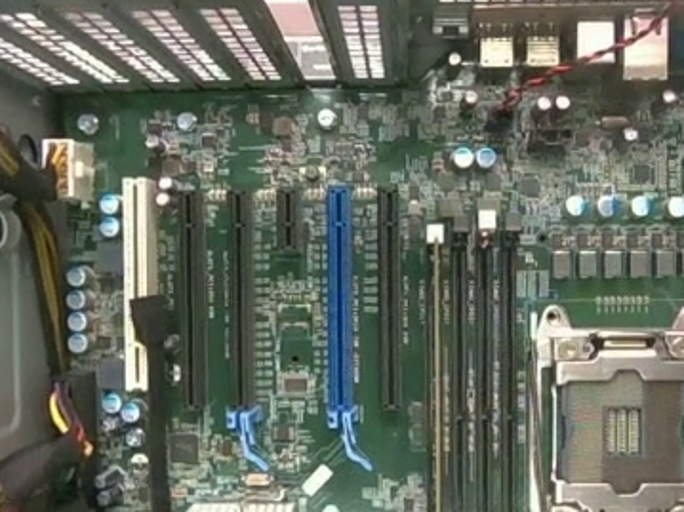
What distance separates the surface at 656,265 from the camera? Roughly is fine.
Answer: 12 inches
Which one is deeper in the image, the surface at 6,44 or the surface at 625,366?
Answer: The surface at 625,366
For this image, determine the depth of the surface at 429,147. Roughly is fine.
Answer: 12 inches
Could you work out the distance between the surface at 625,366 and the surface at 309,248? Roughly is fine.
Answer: 6 inches
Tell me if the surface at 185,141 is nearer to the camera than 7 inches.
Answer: Nope
